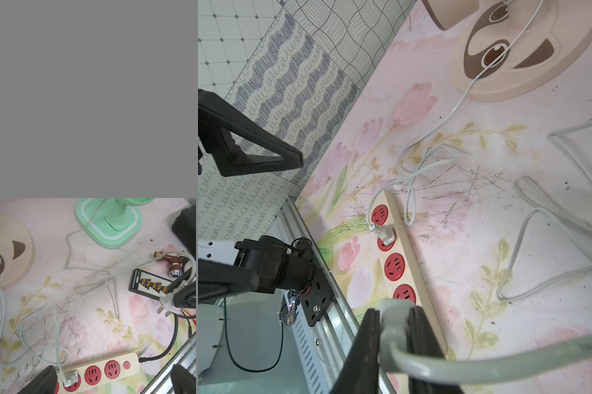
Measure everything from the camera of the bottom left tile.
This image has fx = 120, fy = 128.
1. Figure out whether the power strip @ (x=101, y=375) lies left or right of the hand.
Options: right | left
left
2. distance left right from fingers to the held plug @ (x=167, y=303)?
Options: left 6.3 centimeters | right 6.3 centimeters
right 6.3 centimeters
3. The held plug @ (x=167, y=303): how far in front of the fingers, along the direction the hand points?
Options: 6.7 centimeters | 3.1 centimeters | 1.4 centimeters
6.7 centimeters
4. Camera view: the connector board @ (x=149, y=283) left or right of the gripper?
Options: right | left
right
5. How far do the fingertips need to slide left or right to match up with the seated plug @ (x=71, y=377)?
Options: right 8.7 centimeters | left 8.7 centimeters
left 8.7 centimeters
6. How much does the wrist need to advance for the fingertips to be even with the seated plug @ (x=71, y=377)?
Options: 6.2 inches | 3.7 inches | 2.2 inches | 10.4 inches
3.7 inches
